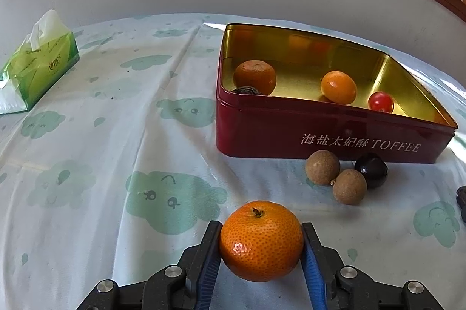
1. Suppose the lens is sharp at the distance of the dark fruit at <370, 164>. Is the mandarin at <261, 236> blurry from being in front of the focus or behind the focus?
in front of the focus
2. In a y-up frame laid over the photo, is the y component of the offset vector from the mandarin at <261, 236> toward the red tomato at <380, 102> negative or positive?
positive
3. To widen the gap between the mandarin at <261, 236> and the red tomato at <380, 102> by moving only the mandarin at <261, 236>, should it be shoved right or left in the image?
left
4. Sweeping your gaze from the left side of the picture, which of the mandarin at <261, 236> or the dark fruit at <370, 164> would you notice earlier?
the mandarin
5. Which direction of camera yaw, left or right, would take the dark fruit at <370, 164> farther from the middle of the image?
left
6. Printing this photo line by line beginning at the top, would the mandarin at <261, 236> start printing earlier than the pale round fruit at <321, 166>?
no
